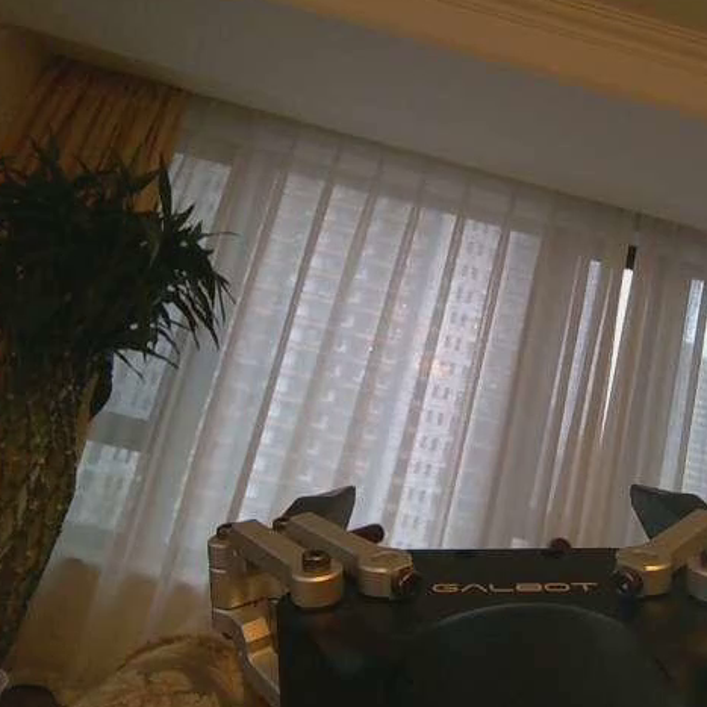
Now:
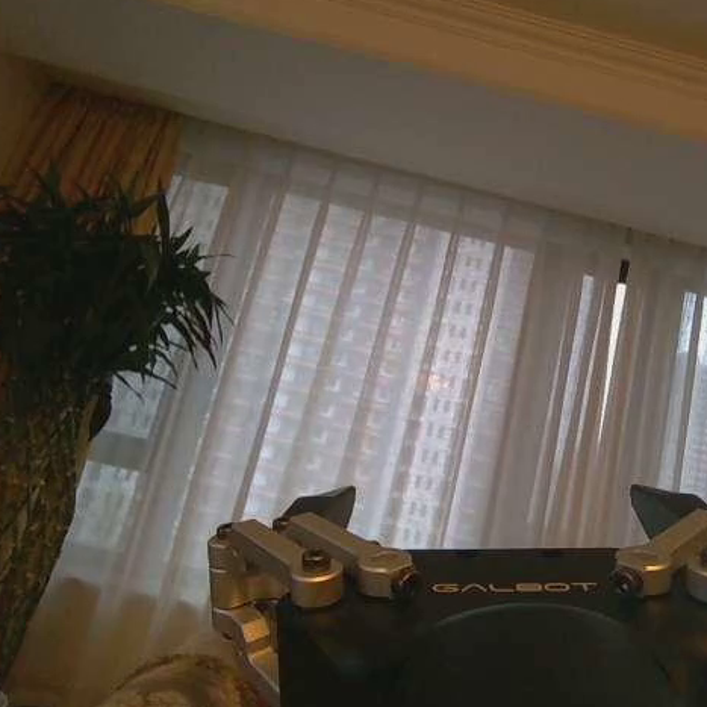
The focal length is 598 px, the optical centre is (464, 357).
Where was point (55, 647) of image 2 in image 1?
[55, 626]
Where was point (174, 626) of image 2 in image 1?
[175, 604]
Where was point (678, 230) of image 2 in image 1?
[688, 216]
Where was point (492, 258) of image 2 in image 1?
[498, 243]
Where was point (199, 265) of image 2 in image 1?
[201, 243]
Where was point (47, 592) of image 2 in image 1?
[47, 571]
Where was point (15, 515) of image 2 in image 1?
[16, 493]
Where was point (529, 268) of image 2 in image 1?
[534, 254]
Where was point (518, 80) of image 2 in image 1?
[529, 58]
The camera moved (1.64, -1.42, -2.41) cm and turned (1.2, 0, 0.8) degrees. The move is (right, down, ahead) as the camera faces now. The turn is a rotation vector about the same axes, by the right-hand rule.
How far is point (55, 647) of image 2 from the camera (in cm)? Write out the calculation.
Match in image 1: (55, 626)
Lens distortion: small
Without the rotation = (55, 626) rotated by (-1.2, 0, -0.8) degrees = (55, 647)
Parallax in x = 55 - 55 = 0 px, too small to triangulate
Estimated depth ~ 211.4 cm
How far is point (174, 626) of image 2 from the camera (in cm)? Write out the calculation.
Match in image 1: (175, 604)
Lens distortion: small
Without the rotation = (175, 604) rotated by (-1.2, 0, -0.8) degrees = (176, 623)
Parallax in y = 623 - 626 = -3 px, too small to triangulate
Estimated depth ~ 214.6 cm
